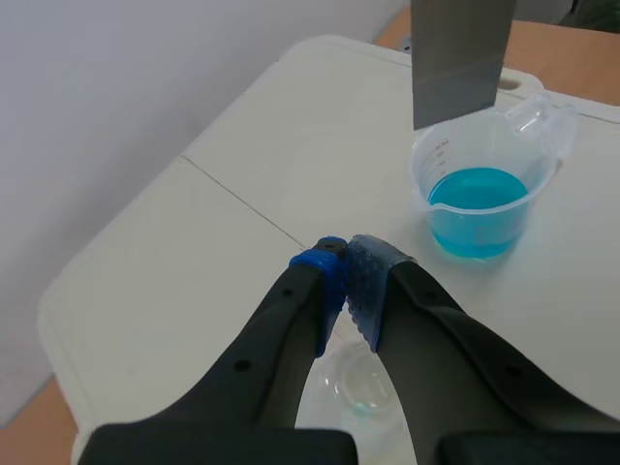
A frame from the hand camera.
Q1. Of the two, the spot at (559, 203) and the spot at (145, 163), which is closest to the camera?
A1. the spot at (559, 203)

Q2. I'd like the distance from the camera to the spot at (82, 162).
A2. approximately 22.6 inches

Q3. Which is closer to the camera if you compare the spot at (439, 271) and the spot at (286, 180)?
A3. the spot at (439, 271)

